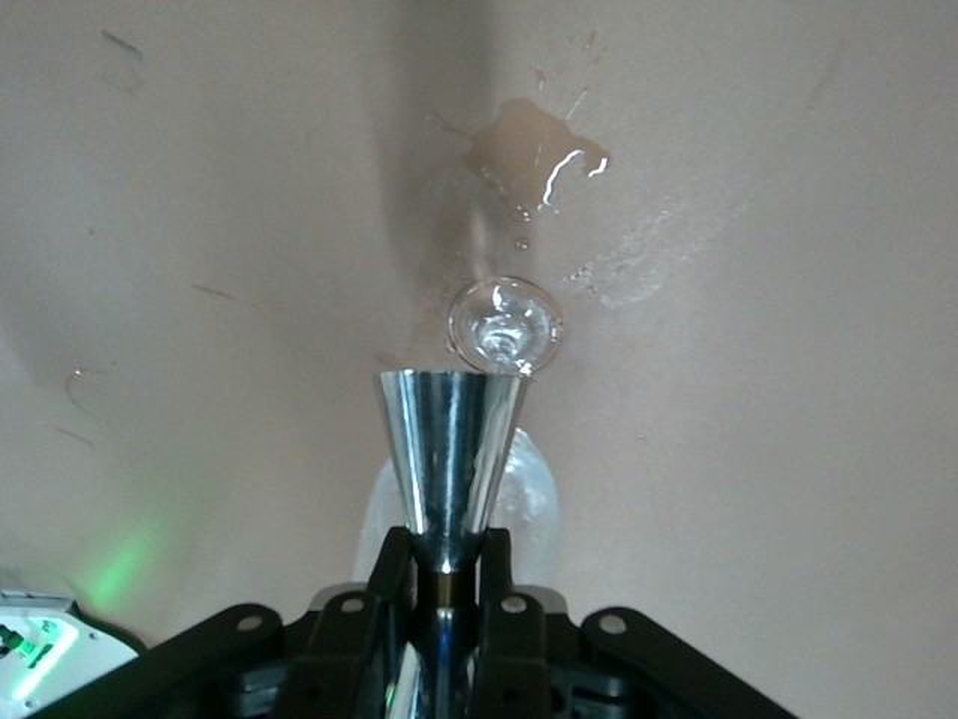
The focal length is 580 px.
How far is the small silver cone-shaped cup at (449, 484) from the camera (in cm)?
13.9
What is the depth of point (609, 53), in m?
0.254
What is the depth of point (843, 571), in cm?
43.2
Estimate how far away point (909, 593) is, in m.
0.436
